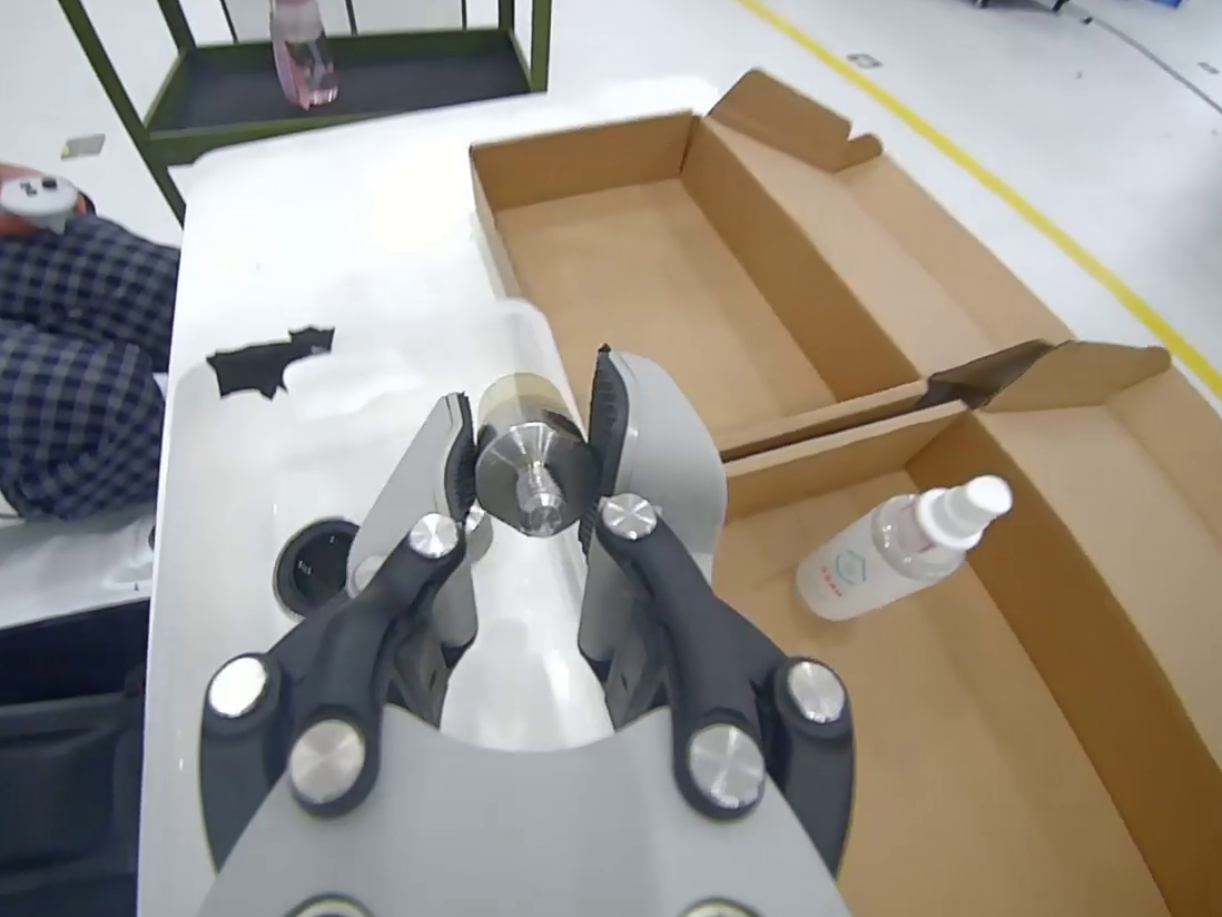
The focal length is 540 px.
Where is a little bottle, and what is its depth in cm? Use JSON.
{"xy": [907, 542], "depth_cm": 21.5}
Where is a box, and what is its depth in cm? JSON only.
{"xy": [1065, 824], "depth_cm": 23.6}
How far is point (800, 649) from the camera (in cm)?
28.7
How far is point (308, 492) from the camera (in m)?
0.34
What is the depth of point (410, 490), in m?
0.10
